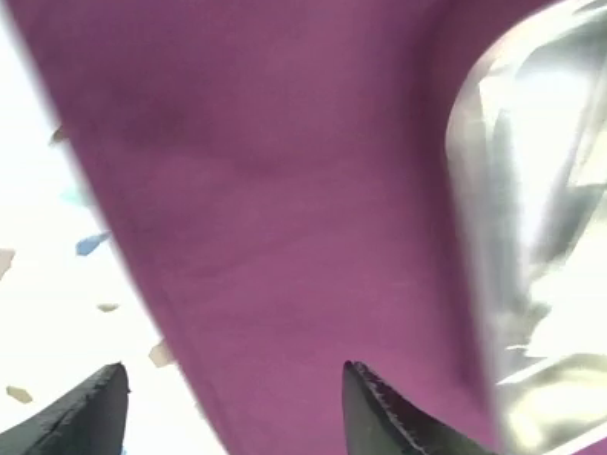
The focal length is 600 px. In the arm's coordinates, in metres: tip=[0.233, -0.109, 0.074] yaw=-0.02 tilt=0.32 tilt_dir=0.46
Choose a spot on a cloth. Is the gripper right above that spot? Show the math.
Cloth: pixel (250, 60)
Going straight down, the gripper lands at: (186, 227)
Offset right in the image ≈ 0.022 m
Offset up in the image ≈ 0.052 m
Image right, in the arm's axes = (cos(yaw), sin(yaw)) = (cos(-0.02), sin(-0.02)) = (1.000, -0.020)
Image up, in the arm's axes = (-sin(yaw), cos(yaw)) = (0.020, 1.000)
Move = offset right × image right + offset up × image up = 0.022 × (1.000, -0.020) + 0.052 × (0.020, 1.000) = (0.023, 0.052) m
Target = tip + move = (0.233, -0.109) + (0.023, 0.052) = (0.256, -0.057) m
Length of the move = √(0.023² + 0.052²) = 0.057 m
Lined up (within 0.02 m)? 0.057 ≥ 0.02, so no
